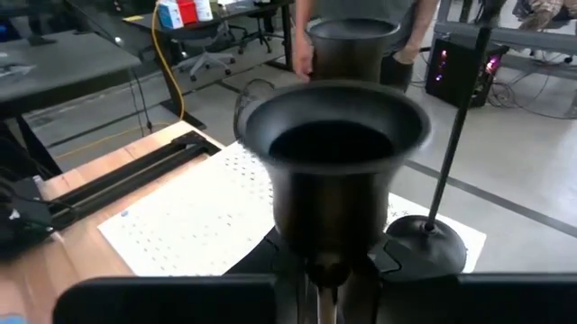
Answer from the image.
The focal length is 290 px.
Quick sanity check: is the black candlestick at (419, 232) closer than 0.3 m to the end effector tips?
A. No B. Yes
B.
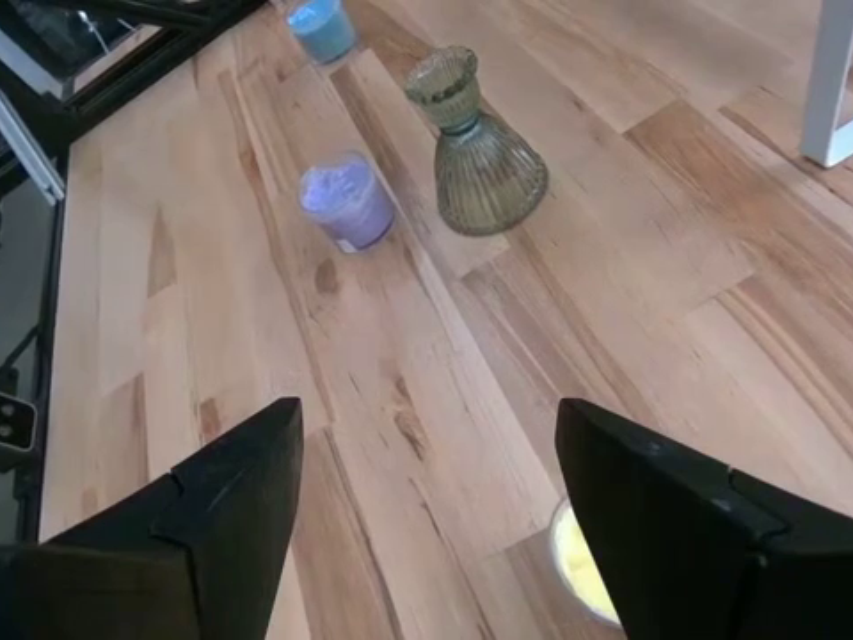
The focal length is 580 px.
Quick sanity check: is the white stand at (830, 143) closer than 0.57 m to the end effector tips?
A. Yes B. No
A.
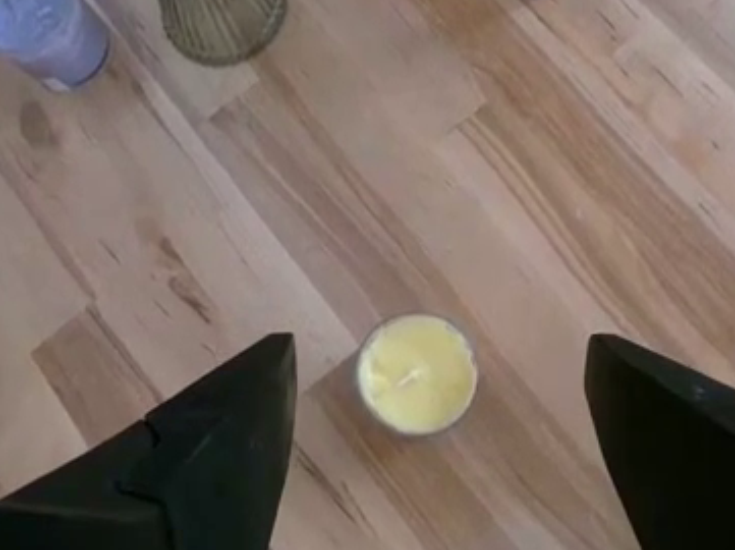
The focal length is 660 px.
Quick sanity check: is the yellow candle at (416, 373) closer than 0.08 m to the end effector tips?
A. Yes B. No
B.
